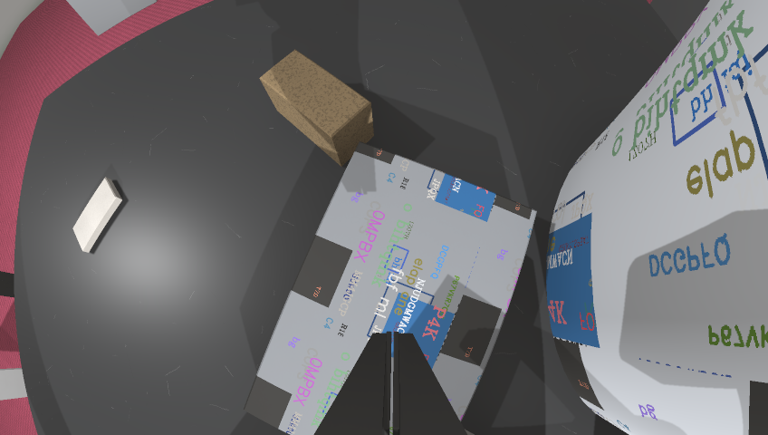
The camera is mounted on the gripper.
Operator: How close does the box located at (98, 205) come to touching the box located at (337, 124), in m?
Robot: 0.128
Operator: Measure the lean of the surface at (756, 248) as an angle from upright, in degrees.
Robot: 4
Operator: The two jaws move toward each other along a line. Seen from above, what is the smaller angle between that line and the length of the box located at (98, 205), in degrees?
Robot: 51
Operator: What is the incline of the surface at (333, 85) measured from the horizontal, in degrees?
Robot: 0
